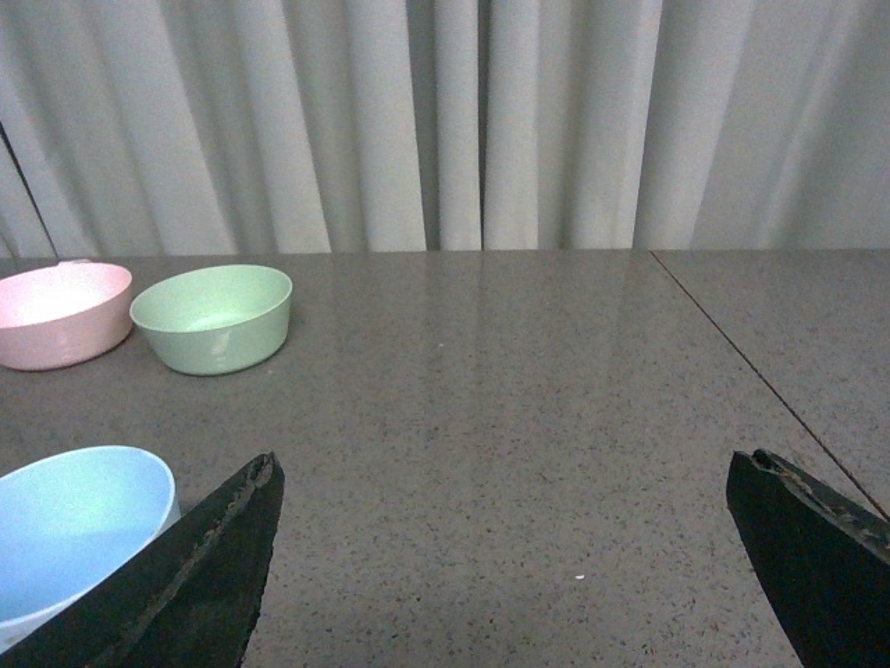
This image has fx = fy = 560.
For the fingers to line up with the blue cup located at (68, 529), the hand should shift sixteen centimetres to the left.
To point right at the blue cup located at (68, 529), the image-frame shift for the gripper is down.
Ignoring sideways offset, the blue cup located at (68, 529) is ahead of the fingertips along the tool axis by eight centimetres.
